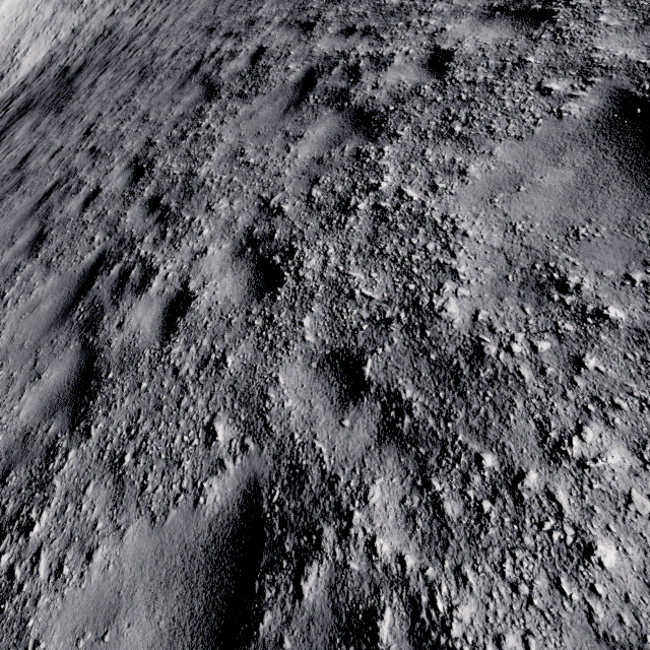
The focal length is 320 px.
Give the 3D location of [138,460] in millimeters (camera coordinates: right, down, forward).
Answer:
(-1452, 1056, 2531)

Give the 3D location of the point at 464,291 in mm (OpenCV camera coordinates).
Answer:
(968, -229, 2252)

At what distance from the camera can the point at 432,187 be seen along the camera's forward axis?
9.36ft

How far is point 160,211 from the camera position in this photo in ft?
14.7

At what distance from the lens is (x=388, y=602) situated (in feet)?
5.18

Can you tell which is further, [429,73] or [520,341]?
[429,73]

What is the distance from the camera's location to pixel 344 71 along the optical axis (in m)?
4.55

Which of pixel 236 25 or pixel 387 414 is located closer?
pixel 387 414

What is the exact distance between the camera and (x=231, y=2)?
29.8 ft

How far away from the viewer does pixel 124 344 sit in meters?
3.31

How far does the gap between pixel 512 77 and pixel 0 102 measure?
23.4m

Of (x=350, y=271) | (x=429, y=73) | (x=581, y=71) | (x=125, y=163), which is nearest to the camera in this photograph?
(x=350, y=271)

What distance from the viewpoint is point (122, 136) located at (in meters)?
6.80

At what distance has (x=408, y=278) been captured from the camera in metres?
2.47

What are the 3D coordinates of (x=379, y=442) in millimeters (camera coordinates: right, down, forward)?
(328, 707, 1960)

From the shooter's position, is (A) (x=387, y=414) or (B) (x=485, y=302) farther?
(B) (x=485, y=302)

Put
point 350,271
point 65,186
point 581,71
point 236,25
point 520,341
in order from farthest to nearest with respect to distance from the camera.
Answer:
1. point 236,25
2. point 65,186
3. point 581,71
4. point 350,271
5. point 520,341

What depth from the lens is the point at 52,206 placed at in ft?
20.5

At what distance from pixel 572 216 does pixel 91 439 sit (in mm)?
4156

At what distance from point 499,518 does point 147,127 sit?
8192 mm

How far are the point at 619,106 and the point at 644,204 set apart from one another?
1.08 meters

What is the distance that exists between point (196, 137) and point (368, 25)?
10.5 feet

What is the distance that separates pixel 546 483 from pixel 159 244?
14.3 feet
